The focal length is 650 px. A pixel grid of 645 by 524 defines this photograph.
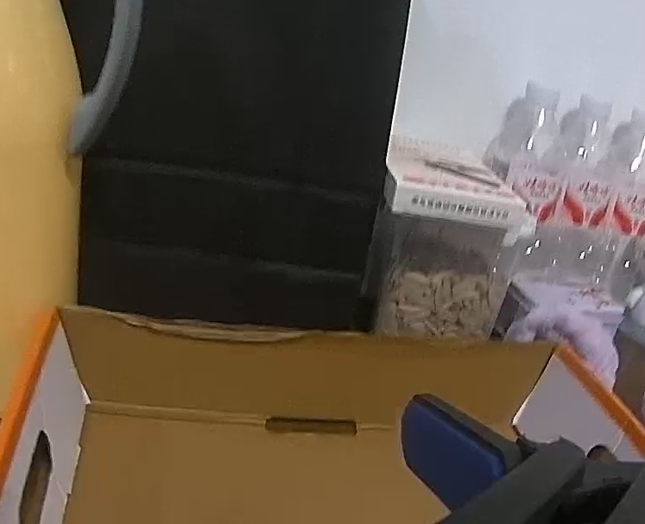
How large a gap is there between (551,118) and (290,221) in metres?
0.270

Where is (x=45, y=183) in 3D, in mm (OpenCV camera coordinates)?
(-143, -41, 311)

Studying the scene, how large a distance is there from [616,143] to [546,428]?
32.9 cm

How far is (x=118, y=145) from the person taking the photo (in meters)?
0.441

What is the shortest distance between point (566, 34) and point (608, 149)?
11.8 cm

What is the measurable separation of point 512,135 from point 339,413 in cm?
32.0

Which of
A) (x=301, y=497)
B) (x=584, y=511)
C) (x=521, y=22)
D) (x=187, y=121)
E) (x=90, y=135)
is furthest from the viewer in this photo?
(x=521, y=22)

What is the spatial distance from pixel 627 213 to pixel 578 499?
56.2 cm

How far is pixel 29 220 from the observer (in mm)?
310

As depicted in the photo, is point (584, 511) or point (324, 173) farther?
point (324, 173)

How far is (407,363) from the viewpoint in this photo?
1.293 feet

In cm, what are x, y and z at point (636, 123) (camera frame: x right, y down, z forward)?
(31.8, -13.2, 57.8)

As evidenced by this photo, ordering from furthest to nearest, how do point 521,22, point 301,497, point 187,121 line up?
point 521,22, point 187,121, point 301,497

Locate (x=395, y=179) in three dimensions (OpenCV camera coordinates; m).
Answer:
(0.050, -0.055, 0.428)

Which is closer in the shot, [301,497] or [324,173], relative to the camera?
[301,497]

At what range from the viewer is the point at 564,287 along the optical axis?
0.551m

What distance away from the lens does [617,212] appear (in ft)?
1.909

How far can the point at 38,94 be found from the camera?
0.293 meters

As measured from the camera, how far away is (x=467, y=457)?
4.54 inches

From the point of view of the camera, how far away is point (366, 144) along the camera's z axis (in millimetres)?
451

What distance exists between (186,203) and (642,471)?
0.406 metres

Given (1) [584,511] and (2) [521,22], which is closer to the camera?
(1) [584,511]

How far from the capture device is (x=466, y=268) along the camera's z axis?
1.607 feet
